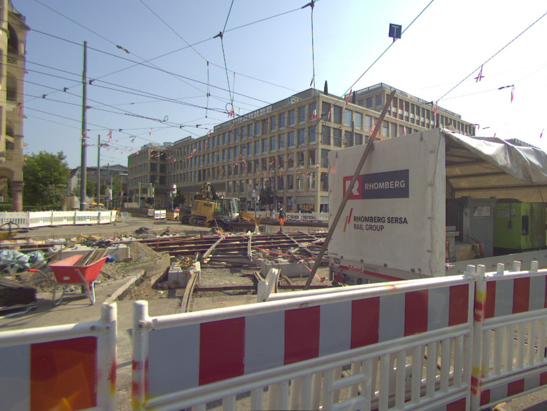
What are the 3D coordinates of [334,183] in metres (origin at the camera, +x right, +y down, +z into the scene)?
(0.99, -0.35, 5.43)

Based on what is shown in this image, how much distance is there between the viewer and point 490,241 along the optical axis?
18.6 ft

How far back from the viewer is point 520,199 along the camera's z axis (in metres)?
6.24

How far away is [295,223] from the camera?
41225 millimetres

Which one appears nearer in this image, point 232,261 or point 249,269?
point 249,269

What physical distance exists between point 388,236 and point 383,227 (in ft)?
0.51

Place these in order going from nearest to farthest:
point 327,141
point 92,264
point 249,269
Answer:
point 92,264 < point 249,269 < point 327,141

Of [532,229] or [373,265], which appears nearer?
[373,265]

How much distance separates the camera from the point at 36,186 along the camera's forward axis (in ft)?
168

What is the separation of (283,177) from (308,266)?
51.1 m

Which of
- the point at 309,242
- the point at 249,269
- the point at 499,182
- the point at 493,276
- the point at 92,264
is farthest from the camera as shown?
the point at 309,242

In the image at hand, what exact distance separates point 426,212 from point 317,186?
50.9 metres

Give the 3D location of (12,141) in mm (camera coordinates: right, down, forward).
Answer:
(-20481, -4769, 27391)

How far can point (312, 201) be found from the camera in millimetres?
55361

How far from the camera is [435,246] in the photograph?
3.88m

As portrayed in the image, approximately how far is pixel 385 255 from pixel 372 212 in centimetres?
61

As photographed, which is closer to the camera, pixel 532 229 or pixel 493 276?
pixel 493 276

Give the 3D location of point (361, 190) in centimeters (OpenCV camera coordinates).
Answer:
(130, -22, 492)

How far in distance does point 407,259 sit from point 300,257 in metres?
6.62

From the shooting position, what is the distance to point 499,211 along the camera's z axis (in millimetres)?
5530

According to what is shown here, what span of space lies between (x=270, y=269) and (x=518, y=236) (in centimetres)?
636

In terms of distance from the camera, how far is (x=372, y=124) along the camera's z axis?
4.82 meters

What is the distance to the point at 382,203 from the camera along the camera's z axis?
179 inches
